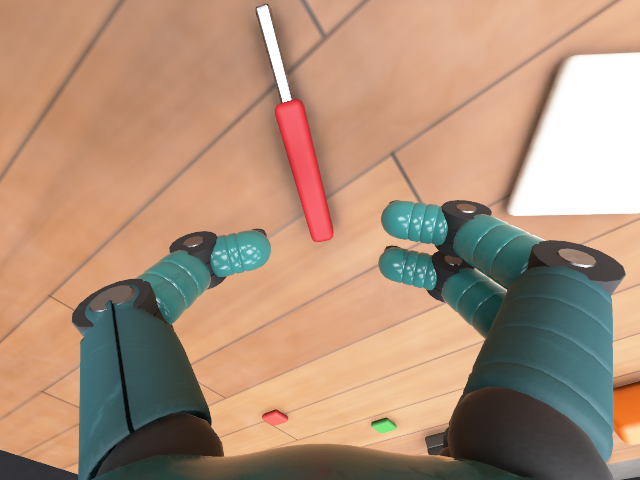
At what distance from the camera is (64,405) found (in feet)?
1.246

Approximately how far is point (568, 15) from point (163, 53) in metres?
0.230

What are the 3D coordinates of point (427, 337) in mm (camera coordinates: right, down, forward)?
(119, 108, 283)

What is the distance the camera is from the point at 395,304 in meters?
0.257

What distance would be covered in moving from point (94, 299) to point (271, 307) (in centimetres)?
19.6

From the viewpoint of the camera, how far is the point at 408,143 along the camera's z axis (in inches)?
6.95

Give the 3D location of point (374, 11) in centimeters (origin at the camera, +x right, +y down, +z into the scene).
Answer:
(3.0, -12.5, 14.1)

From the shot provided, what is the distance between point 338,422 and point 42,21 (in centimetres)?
50.6

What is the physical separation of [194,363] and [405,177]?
322 mm

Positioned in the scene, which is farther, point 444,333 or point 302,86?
point 444,333

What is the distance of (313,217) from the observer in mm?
188

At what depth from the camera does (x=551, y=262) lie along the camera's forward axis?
0.063 m

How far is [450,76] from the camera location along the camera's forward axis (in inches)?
6.13

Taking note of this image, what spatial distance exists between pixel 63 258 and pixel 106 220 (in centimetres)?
7.0

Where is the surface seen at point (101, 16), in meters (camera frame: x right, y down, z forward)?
(-0.123, -0.126, 0.144)

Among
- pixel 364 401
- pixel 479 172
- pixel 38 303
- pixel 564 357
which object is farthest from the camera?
pixel 364 401

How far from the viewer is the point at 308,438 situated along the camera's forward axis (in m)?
0.421

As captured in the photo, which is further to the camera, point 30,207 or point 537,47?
point 30,207

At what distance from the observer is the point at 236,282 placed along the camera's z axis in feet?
0.807

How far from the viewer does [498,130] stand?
0.171 m

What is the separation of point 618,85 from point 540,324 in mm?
193

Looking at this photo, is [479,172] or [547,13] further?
[479,172]

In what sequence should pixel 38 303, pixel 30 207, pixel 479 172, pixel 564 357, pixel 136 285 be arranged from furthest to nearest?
pixel 38 303
pixel 30 207
pixel 479 172
pixel 136 285
pixel 564 357
